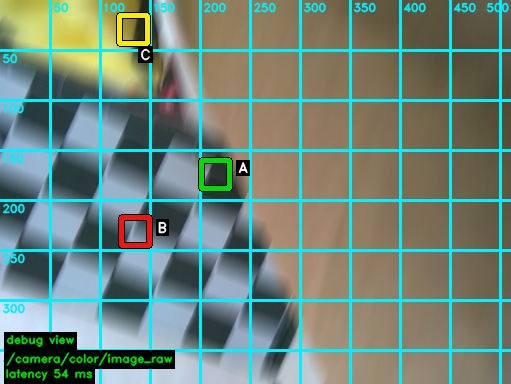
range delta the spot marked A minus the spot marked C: 8.2 inches
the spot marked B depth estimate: 10.6 inches
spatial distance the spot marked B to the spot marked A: 3.3 inches
